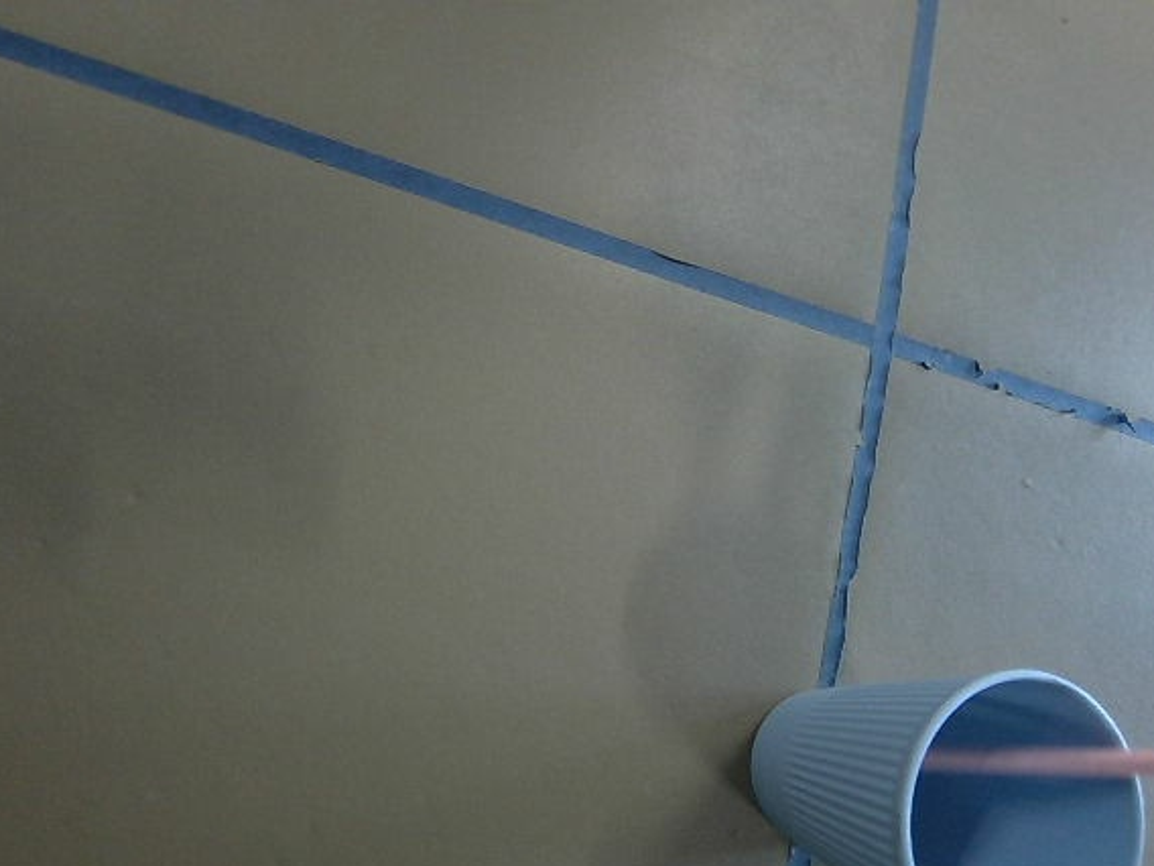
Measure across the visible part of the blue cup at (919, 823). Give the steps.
Real size ≈ 11.6 cm
Edges: (773, 823), (1142, 823)
Size in pixels = 1142 - 773 = 369 px
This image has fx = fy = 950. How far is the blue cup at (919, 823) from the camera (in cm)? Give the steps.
Distance from the camera = focal length · real size / size in pixels = 950 · 11.6 / 369 = 29.9 cm
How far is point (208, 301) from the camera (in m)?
0.317
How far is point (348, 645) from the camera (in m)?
0.317
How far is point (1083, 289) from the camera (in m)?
0.428
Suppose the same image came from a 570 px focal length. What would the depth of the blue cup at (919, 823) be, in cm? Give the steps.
Distance from the camera = focal length · real size / size in pixels = 570 · 11.6 / 369 = 17.9 cm
